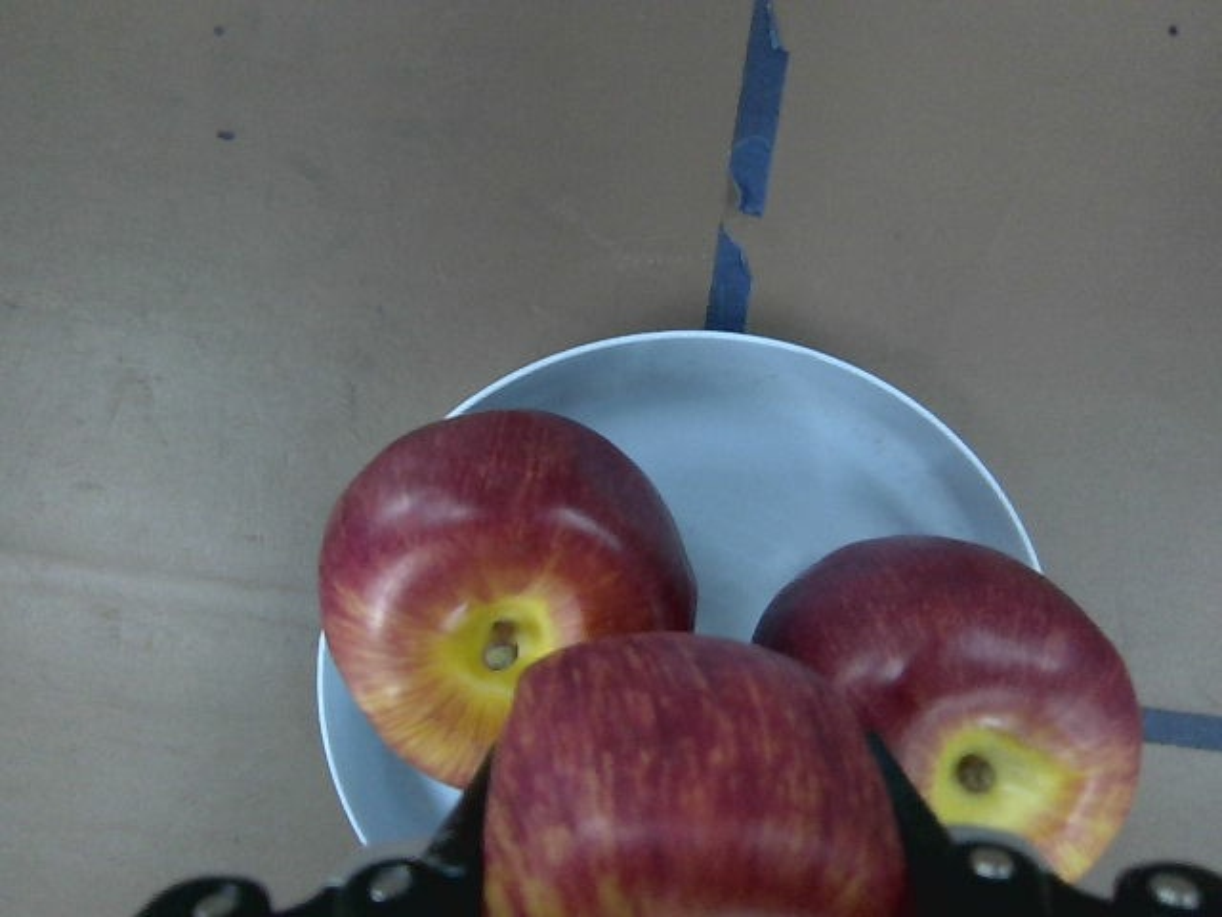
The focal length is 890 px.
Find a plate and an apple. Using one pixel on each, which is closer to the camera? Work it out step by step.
Plate: at (783, 453), depth ≈ 22.2 cm
Apple: at (499, 539), depth ≈ 16.0 cm
Depths: 16.0 < 22.2
Closer to the camera: apple
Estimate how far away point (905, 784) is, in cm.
13.2
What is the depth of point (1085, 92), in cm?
21.0
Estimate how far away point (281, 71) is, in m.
0.21
